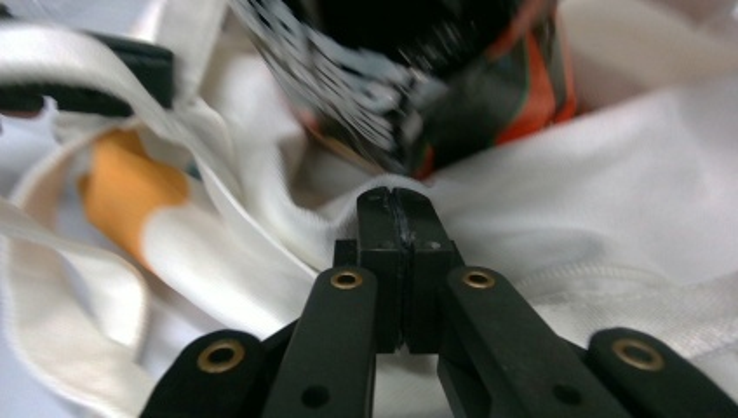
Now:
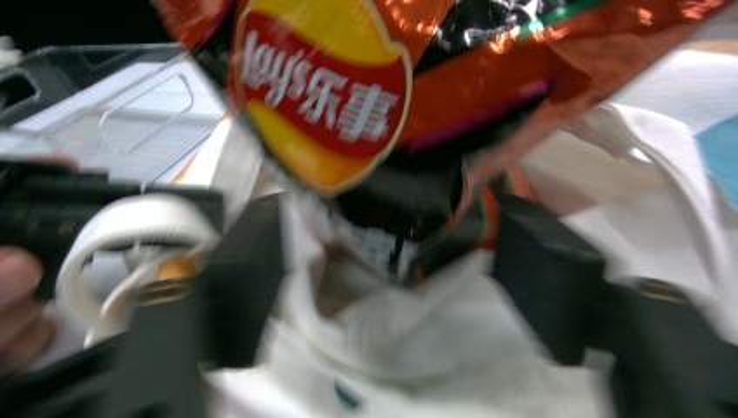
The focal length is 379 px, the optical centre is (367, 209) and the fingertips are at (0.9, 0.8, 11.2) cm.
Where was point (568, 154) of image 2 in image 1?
[615, 34]
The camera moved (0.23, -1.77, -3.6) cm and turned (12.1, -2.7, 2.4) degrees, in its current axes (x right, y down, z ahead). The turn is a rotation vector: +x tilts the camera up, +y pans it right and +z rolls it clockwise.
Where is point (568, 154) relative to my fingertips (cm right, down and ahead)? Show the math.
Match in image 1: (615, 34)
Lens distortion: small
Without the rotation = (615, 34) rotated by (-12.1, 2.7, -2.4) degrees = (616, 110)
Parallax in x = 616 − 568 = 48 px
Pixels from centre = 616 − 367 = 249 px
Depth = (focal length × move right − pixels from centre × move ahead) / parallax = (379 × 0.23 − 249 × (-3.6)) / 48 = (87.17 − (-896.4)) / 48 = 983.57 / 48 = 20.5 cm
Right of the camera = (x − centre x) × depth / focal length = (568 − 367) × 20.5 / 379 = 10.9 cm
Down from the camera = (y − centre y) × depth / focal length = (154 − 209) × 20.5 / 379 = -3.0 cm
Offset = (right, down, depth) − fingertips = (10.9, -3.0, 20.5) − (0.9, 0.8, 11.2) = (10.0, -3.8, 9.3) cm
Between the fingers? no
